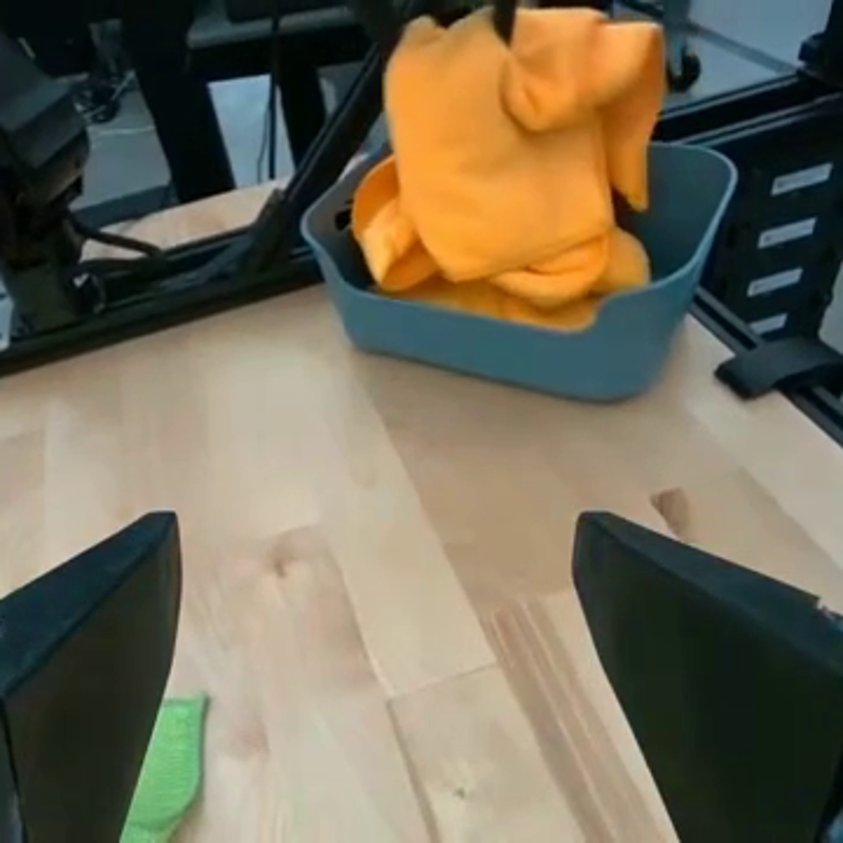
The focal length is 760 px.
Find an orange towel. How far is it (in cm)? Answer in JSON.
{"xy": [509, 129], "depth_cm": 35.2}
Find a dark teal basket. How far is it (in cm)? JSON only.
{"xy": [591, 338], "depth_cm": 35.0}
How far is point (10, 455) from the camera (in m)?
0.445
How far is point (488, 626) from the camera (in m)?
0.305
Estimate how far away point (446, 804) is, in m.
0.258
